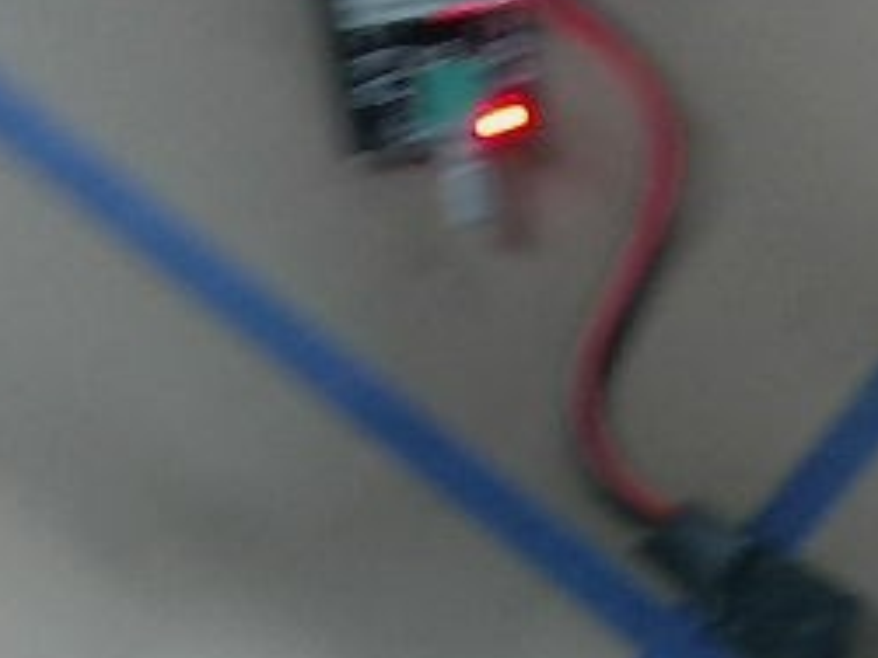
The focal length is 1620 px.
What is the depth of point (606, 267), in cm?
28.7
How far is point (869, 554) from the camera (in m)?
0.285
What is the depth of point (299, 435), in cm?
28.9
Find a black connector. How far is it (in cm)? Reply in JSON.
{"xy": [785, 617], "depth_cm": 27.3}
